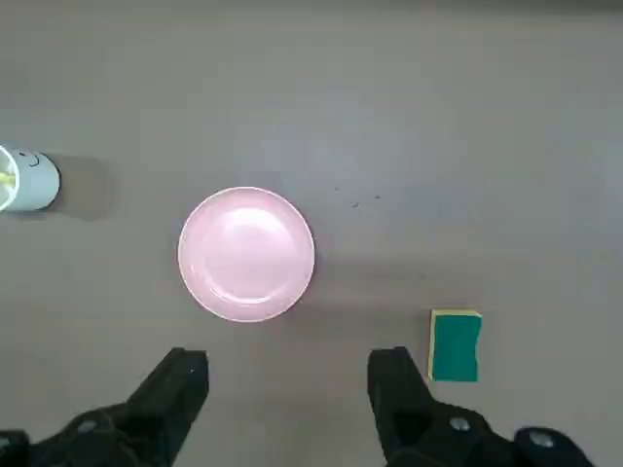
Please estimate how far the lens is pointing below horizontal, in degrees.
85°

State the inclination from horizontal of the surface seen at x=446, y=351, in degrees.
3°

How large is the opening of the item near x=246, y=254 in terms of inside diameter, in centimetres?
19 centimetres

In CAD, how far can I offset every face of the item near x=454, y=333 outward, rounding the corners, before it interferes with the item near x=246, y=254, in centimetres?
18 centimetres

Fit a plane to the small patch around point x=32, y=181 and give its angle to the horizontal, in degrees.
89°

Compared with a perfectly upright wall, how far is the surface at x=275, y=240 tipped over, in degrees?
88°

